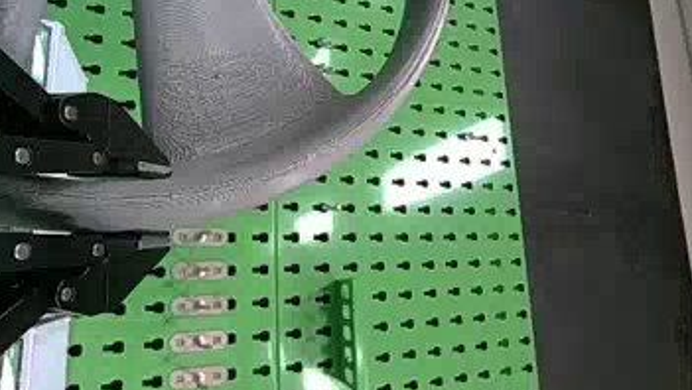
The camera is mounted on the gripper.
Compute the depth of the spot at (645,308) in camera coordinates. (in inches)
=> Maybe 40.5 in.
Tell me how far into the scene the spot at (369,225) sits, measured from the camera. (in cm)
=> I'd say 73.3 cm.
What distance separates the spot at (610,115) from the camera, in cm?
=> Maybe 110.5 cm.
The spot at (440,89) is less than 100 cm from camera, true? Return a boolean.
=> true
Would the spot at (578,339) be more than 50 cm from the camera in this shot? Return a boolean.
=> true
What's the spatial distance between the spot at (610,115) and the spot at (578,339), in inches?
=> Roughly 22.8 in in a straight line.
